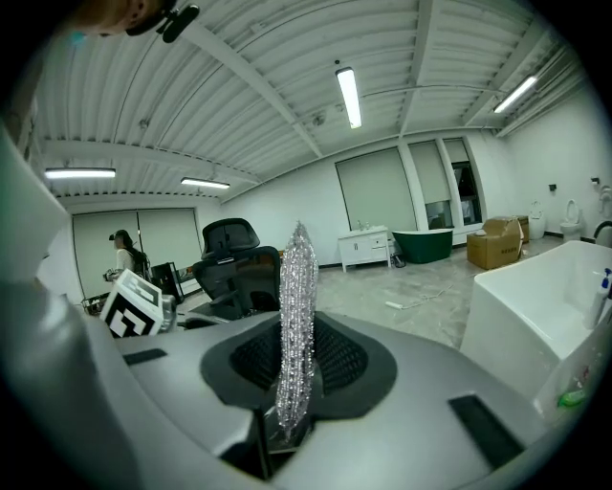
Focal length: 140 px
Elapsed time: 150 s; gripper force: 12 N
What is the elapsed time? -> 150 s
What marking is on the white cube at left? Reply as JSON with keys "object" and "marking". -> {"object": "white cube", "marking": "black and white square marker pattern"}
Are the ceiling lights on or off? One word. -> On
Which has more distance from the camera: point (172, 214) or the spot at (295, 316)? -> point (172, 214)
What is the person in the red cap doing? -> The person's cap looks dark, not red, and they are standing at the left side of the room.
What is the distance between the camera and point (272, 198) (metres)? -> about 3.93 m
